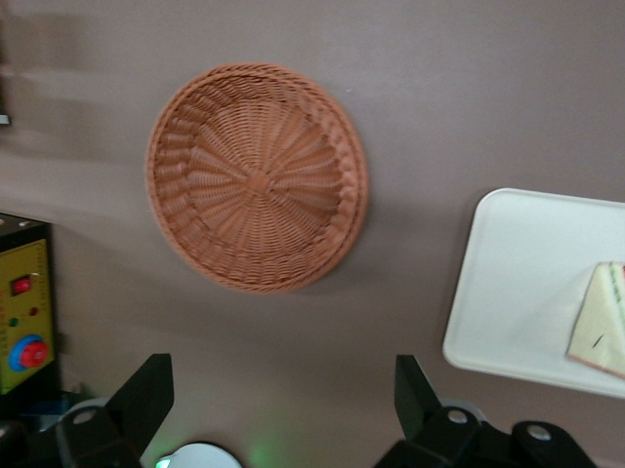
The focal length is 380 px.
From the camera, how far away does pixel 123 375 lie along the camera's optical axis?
0.674m

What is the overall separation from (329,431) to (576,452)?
60.9cm

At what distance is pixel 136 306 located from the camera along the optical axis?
628 mm

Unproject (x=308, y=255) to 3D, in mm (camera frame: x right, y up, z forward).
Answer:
(-10, -23, 520)

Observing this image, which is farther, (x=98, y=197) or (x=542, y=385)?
(x=98, y=197)

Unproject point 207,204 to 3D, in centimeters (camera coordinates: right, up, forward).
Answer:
(-15.5, 5.0, 54.4)

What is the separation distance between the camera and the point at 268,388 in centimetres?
62.8

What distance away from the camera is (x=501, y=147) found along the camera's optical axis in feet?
1.537

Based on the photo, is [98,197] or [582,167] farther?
[98,197]

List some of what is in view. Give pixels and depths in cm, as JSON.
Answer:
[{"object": "basket", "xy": [257, 177], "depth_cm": 51.5}, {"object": "tray", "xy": [517, 283], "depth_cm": 51.0}, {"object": "sandwich", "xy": [601, 327], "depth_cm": 46.7}]

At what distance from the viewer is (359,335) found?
573mm

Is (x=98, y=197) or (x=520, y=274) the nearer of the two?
(x=520, y=274)

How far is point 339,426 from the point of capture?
0.625 metres

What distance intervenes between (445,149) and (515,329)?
0.886ft

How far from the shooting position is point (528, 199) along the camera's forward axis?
477mm

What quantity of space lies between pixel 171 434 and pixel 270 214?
474 mm

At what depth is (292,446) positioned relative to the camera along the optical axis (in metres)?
0.654

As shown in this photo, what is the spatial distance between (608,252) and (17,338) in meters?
0.850
